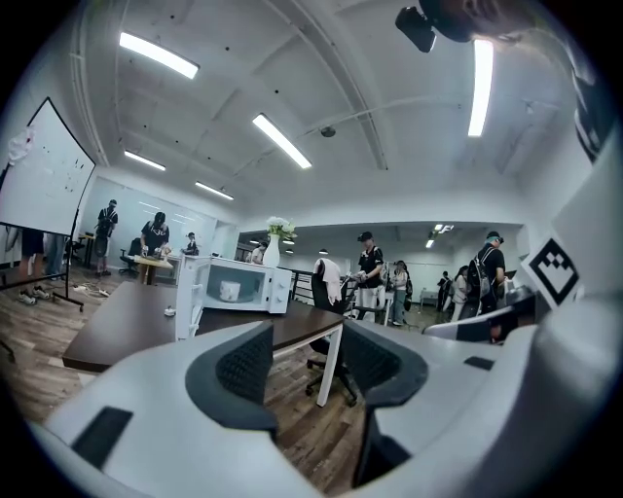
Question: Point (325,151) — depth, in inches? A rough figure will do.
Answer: I'd say 116 inches.

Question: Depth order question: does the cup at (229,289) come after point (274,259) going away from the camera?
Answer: no

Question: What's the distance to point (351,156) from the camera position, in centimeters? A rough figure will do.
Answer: Somewhere near 295 centimeters.

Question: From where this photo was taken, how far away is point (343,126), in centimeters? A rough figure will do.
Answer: 223 centimeters or so.

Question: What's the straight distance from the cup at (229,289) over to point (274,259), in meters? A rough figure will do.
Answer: About 0.32 meters, straight-line.

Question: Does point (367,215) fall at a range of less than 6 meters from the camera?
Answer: yes

